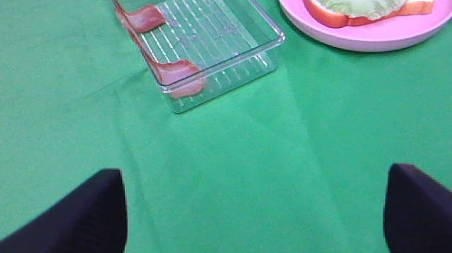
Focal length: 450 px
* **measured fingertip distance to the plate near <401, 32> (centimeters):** 42
